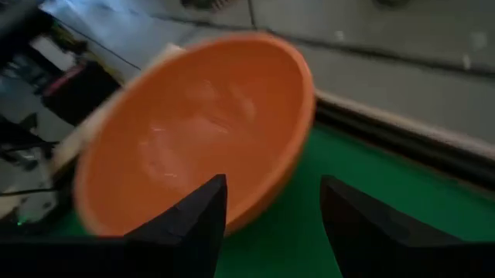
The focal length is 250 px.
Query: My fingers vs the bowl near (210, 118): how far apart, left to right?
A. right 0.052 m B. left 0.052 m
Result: B
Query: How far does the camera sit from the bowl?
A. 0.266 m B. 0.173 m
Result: A
